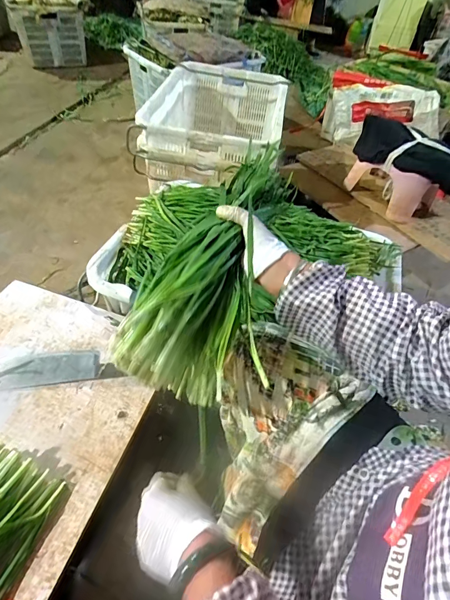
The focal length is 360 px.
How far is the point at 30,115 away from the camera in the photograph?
6.513ft

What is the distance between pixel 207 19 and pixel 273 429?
8.092ft

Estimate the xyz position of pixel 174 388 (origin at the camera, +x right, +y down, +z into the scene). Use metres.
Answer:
(-0.068, 0.119, 0.483)

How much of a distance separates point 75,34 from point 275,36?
1.263 meters

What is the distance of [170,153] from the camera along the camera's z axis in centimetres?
114.6

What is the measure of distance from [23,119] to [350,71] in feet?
5.842

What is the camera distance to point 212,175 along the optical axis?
46.98 inches

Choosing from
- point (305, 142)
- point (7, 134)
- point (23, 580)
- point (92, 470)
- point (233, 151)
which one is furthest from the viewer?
point (305, 142)

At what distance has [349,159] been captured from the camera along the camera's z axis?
158.5 centimetres

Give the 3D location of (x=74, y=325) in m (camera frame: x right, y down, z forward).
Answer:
(-0.314, 0.054, 0.744)

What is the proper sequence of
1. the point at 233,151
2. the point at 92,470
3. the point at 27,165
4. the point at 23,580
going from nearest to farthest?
1. the point at 23,580
2. the point at 92,470
3. the point at 233,151
4. the point at 27,165

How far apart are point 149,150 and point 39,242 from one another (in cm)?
56.6

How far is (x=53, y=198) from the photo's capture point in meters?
1.606

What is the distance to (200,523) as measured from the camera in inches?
14.25

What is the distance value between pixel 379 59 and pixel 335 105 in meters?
0.531

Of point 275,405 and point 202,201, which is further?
point 202,201

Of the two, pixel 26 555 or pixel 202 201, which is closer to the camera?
pixel 26 555

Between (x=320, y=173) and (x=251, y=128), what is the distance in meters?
0.412

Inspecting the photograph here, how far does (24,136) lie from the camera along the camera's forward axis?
6.088 feet

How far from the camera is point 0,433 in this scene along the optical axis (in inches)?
23.12

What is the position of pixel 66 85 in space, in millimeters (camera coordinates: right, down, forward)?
(-992, -1344, 2246)

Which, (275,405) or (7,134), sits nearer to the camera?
(275,405)

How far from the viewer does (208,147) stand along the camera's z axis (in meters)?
1.116
